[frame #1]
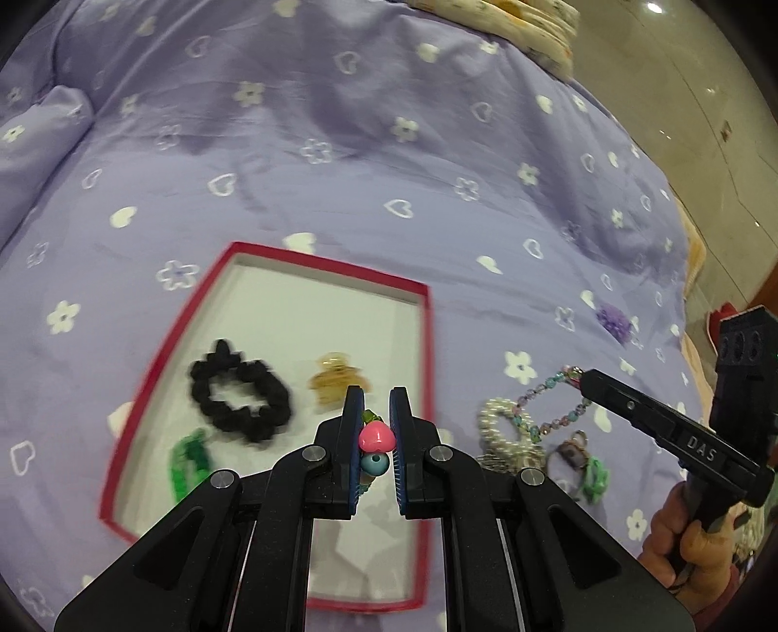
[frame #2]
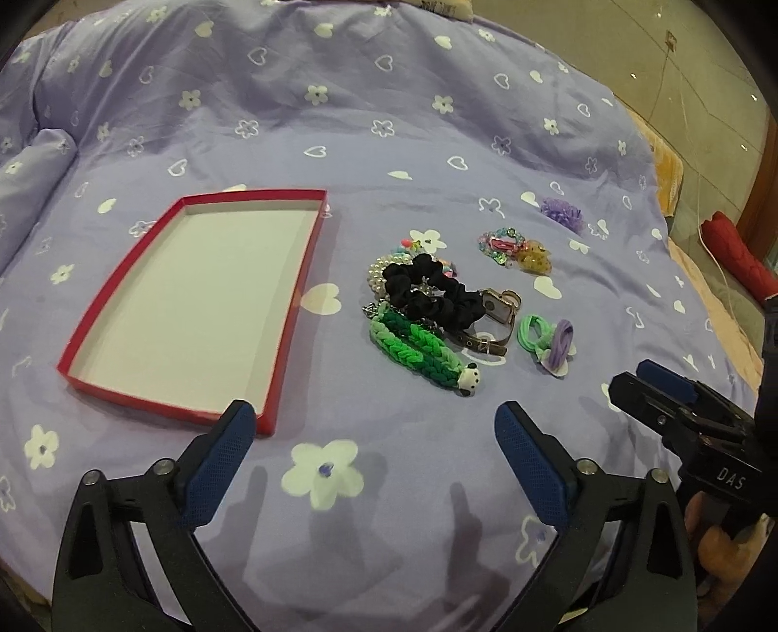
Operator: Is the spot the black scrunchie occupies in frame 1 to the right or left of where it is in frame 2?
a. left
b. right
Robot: a
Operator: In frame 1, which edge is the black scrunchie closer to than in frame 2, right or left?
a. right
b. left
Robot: b
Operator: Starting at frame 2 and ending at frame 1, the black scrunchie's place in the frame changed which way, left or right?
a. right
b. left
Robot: b
